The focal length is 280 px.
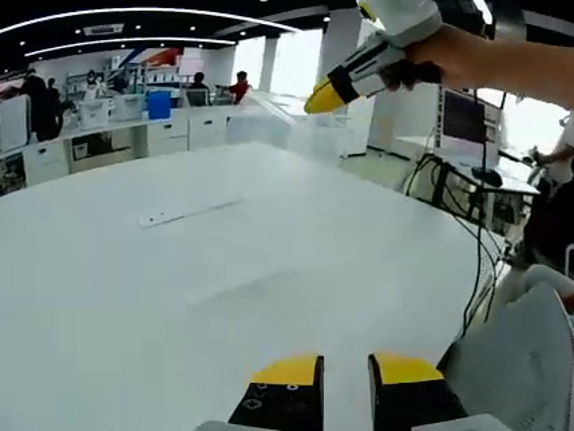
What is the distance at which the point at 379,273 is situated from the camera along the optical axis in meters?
0.478

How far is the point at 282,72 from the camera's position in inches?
222.39

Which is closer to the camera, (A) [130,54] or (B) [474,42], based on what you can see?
(B) [474,42]

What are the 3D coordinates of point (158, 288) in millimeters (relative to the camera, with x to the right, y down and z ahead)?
(-208, 112, 408)

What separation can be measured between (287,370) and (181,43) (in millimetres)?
7454

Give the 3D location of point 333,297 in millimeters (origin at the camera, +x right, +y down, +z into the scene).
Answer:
(69, 127, 418)

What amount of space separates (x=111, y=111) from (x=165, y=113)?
0.570 meters

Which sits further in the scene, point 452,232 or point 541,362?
point 452,232

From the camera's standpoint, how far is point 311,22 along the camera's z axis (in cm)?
496.4

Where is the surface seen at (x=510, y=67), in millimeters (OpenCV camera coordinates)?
(221, -160, 194)

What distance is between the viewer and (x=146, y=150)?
2347mm

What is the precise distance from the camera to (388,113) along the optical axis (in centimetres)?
465.3

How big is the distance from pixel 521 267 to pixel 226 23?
23.229 feet

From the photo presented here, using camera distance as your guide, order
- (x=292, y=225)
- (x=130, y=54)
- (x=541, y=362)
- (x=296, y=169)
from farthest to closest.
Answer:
(x=130, y=54) > (x=296, y=169) > (x=292, y=225) > (x=541, y=362)

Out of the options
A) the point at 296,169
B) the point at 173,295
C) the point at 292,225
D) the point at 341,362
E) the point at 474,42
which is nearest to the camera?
the point at 474,42

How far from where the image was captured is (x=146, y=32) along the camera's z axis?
5.106 metres

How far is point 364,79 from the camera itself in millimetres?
264

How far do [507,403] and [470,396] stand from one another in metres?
0.060

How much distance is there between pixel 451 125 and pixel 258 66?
6072mm

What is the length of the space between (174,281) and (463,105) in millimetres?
977

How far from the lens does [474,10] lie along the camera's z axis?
8.323ft

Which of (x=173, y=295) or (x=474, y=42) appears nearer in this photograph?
(x=474, y=42)

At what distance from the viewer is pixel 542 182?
1390 millimetres
